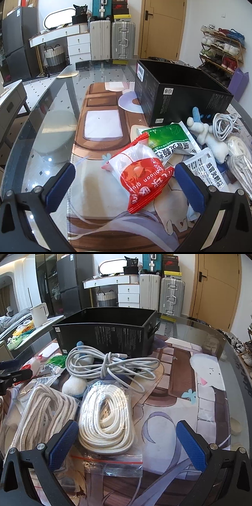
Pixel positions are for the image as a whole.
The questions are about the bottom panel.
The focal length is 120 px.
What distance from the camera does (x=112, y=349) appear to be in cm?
17.8

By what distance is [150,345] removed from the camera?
216 mm

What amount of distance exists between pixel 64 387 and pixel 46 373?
8.5cm

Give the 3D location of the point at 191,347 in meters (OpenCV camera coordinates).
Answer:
(0.160, -0.084, 0.253)

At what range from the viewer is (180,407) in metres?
0.14

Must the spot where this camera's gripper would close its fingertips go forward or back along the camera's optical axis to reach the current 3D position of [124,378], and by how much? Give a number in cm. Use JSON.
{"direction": "forward", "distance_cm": 5.3}

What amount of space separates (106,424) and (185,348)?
234 millimetres

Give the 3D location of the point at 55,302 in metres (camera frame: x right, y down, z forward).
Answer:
(-1.574, -1.794, 1.901)

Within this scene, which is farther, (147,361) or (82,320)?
(82,320)

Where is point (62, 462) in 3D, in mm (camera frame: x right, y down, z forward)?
(-47, 59, 62)

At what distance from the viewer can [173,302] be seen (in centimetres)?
136.1

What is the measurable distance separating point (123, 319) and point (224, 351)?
314mm

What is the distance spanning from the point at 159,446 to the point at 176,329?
371 mm

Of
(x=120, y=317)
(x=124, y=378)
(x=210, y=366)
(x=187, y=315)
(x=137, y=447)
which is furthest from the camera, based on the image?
(x=187, y=315)

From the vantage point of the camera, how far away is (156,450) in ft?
0.35

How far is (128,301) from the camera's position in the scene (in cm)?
159.8

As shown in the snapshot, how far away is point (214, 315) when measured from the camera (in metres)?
1.52

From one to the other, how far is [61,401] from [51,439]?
0.180 ft

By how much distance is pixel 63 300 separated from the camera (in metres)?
1.78

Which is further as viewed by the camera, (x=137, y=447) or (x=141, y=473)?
(x=137, y=447)

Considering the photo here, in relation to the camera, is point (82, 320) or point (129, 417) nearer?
point (129, 417)

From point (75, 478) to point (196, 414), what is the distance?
16.4cm

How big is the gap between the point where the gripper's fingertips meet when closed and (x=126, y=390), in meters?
0.04

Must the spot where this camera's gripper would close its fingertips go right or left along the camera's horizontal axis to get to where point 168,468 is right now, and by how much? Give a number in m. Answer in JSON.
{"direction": "right", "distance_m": 0.040}

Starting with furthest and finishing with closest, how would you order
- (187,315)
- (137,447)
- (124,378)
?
(187,315), (124,378), (137,447)

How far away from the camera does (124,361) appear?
137 millimetres

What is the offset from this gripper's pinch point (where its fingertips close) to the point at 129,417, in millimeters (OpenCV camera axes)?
(1, -8, -11)
